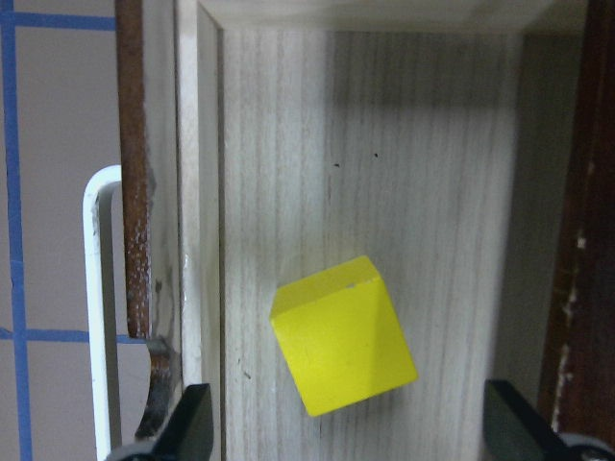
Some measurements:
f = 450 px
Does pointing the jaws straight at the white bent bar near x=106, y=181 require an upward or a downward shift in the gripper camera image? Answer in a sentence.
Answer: Go up.
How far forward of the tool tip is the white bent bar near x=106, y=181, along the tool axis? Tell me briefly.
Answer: Approx. 42mm.
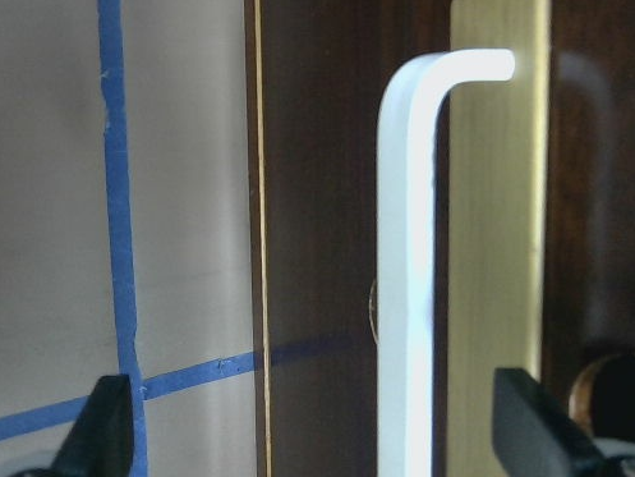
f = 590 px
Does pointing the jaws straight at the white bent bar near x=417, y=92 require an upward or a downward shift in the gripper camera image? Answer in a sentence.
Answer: Go up.
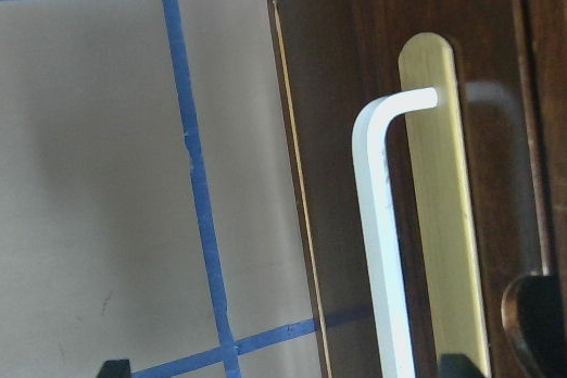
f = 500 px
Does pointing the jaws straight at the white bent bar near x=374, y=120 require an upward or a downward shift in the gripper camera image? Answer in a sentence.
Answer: Go up.
